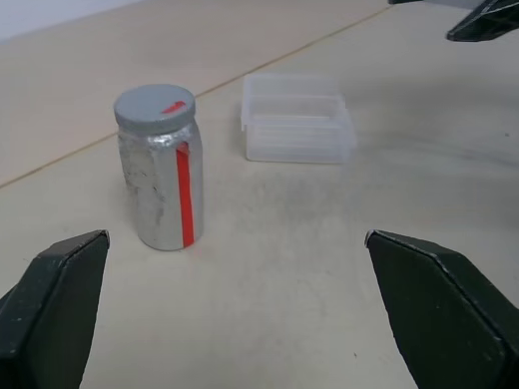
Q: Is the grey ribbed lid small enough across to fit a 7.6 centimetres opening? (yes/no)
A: Yes
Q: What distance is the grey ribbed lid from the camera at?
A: I'd estimate 22.0 centimetres.
